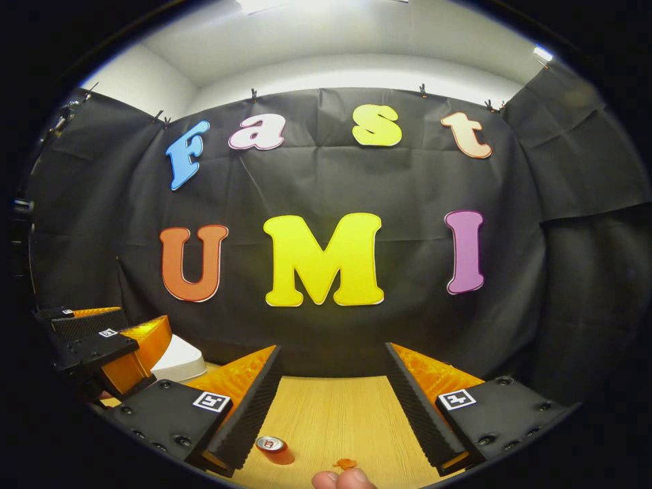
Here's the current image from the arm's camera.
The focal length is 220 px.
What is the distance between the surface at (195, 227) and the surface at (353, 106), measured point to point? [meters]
The distance is about 0.81 m.
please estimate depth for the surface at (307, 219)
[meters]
0.66 m, roughly.
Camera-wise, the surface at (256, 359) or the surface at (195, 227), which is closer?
Closer: the surface at (256, 359)
